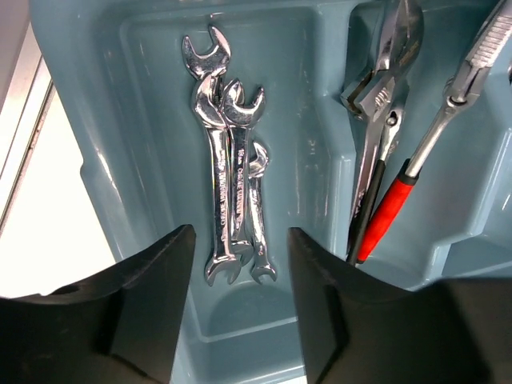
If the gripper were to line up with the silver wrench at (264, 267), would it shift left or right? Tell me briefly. Going by the photo, right.
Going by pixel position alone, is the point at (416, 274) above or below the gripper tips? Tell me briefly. In the image, the point at (416, 274) is below the gripper tips.
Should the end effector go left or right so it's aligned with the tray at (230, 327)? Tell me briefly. Going by the photo, left.
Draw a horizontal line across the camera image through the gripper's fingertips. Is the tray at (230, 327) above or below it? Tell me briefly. In the camera image, the tray at (230, 327) is below the gripper's fingertips.
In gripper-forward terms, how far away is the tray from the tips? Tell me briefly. About 0.6 centimeters along the axis.
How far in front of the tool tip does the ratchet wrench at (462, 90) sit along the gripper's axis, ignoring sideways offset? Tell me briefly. Approx. 7.6 centimeters.
